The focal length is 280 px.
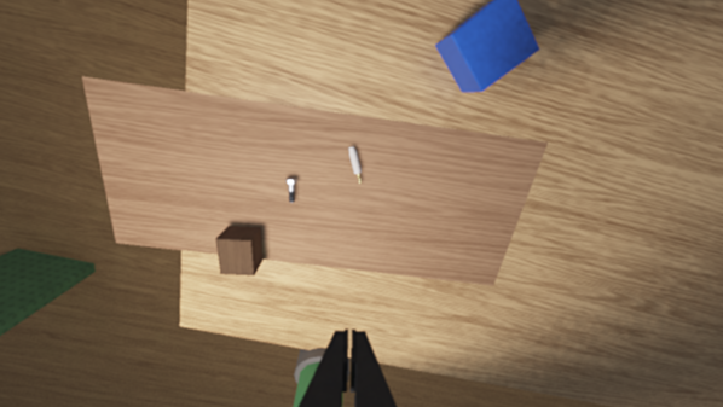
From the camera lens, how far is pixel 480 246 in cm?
39.9

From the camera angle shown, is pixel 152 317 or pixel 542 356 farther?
pixel 152 317

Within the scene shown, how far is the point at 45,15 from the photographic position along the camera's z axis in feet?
2.758

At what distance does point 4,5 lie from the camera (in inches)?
32.69

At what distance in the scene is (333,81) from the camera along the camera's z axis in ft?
1.056

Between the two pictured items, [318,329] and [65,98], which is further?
[65,98]

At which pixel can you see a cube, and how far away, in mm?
[489,44], 259 mm

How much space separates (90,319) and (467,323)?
1633 mm

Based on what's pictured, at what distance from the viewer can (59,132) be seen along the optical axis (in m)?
0.959

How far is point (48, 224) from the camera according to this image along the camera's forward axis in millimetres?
1079

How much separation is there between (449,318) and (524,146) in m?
0.273

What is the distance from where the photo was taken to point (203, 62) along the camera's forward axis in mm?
313

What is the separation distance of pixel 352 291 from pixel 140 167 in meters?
0.326

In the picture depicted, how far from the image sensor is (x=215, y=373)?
137.4 cm

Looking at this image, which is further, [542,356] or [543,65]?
[542,356]

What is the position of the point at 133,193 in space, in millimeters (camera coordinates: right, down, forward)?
(-296, -12, 365)

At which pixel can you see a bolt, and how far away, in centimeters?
(291,187), 35.4 centimeters

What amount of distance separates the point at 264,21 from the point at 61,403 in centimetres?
223.9

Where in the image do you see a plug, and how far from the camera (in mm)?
(356, 162), 344 mm

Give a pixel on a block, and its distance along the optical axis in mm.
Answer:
[239, 250], 351 mm

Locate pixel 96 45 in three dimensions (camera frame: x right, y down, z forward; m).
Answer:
(-0.815, -0.485, 0.870)
